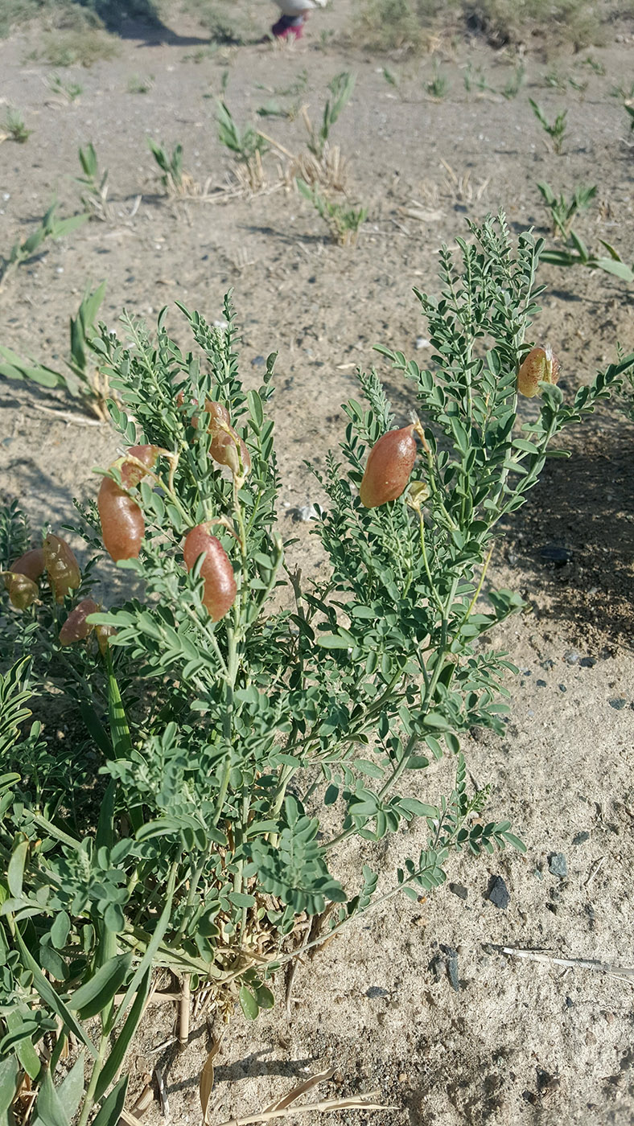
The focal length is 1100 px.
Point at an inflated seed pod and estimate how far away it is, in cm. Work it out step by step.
Pixel: (124, 506)
Endpoints: (115, 562), (135, 446)
Span in the image = √((135 − 115)² + (562 − 446)²) = 118 px
Real span ≈ 3.0 cm
Depth = focal length × real span ÷ span in the image = 1100 × 3.0 ÷ 118 = 28.0 cm
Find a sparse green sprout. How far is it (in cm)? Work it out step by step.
Pixel: (331, 112)
Endpoints: (313, 155), (349, 71)
Span in the image = √((349 − 313)² + (155 − 71)²) = 91 px
Real span ≈ 7.9 cm
Depth = focal length × real span ÷ span in the image = 1100 × 7.9 ÷ 91 = 95.5 cm
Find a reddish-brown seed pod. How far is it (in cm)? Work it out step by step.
Pixel: (211, 570)
Endpoints: (196, 526), (225, 613)
Span in the image = √((225 − 196)² + (613 − 526)²) = 92 px
Real span ≈ 2.3 cm
Depth = focal length × real span ÷ span in the image = 1100 × 2.3 ÷ 92 = 27.5 cm
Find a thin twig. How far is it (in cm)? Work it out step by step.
Pixel: (183, 1012)
Endpoints: (183, 1047), (186, 974)
Span in the image = √((186 − 183)² + (1047 − 974)²) = 73 px
Real span ≈ 2.4 cm
Depth = focal length × real span ÷ span in the image = 1100 × 2.4 ÷ 73 = 36.2 cm
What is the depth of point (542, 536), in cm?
54.1
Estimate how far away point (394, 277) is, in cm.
76.1
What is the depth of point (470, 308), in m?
0.321
